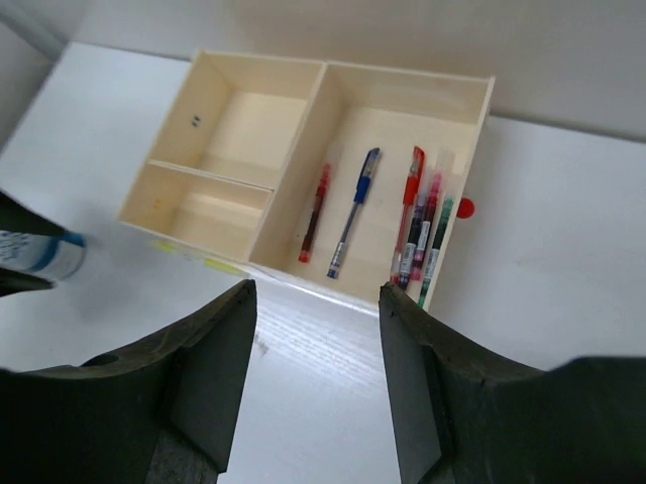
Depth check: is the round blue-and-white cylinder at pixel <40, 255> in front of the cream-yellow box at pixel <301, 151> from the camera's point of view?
no
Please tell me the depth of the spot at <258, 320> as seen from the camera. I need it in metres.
0.417 metres
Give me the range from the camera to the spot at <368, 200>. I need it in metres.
0.421 metres
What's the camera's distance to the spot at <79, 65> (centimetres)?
64.0 centimetres
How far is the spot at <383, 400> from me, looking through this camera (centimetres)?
36.1 centimetres
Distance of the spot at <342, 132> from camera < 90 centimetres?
yes
